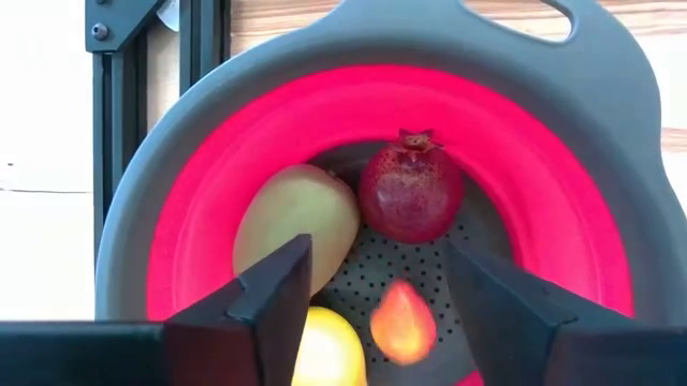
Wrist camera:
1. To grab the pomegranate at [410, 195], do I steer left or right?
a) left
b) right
b)
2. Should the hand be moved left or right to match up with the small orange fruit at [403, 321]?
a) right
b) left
a)
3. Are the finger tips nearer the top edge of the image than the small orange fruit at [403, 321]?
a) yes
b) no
a)
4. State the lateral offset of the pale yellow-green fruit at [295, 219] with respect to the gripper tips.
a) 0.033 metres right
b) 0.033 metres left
b)
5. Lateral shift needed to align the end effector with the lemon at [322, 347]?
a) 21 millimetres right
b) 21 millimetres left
b)
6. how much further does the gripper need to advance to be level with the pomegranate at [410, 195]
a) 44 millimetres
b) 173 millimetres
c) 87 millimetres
a)
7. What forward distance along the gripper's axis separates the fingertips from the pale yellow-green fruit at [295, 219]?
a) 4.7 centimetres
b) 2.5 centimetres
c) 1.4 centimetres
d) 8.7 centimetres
a)
